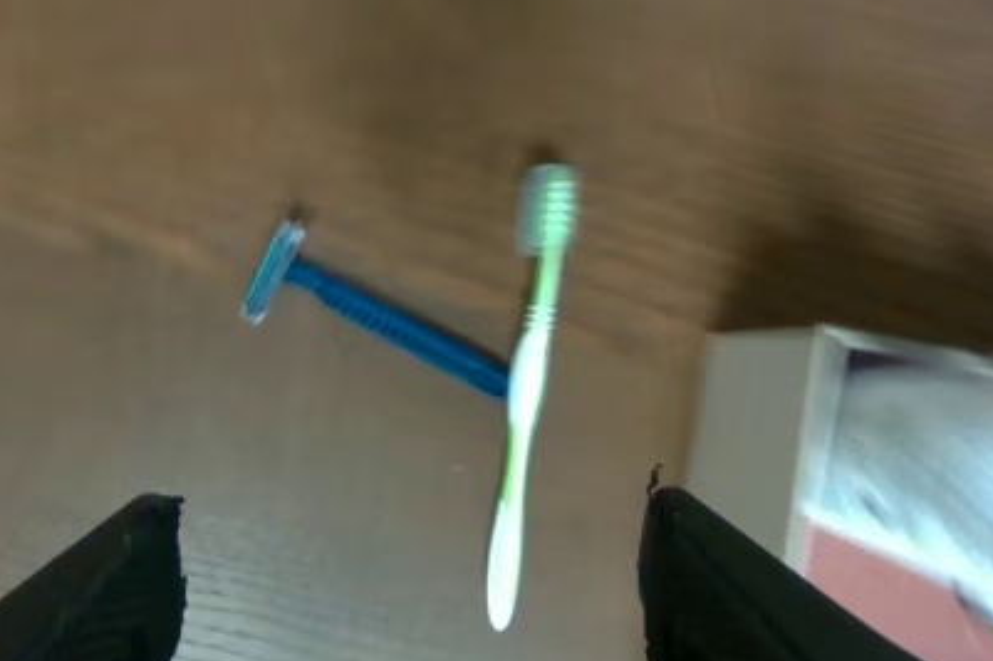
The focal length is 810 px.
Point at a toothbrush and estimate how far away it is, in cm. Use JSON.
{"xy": [546, 226], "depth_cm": 35.0}
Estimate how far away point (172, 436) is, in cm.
33.2
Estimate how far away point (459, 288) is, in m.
0.35
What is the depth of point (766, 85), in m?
0.37
